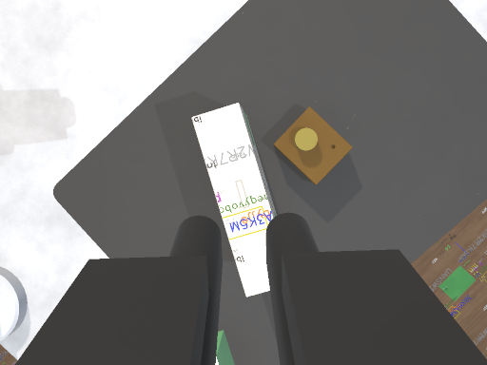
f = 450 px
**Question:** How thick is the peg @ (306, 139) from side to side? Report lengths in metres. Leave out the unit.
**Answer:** 0.02

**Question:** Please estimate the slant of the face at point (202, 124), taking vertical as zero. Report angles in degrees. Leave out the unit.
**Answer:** 90

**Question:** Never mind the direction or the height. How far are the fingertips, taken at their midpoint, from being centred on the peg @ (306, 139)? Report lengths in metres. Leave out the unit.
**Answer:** 0.06

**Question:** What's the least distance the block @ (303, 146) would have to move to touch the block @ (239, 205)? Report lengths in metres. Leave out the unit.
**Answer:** 0.02

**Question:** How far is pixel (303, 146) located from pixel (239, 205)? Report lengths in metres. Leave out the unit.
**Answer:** 0.11

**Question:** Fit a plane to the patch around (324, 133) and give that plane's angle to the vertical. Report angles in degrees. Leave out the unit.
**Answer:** 90

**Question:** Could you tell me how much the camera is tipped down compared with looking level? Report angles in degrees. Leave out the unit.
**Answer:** 85

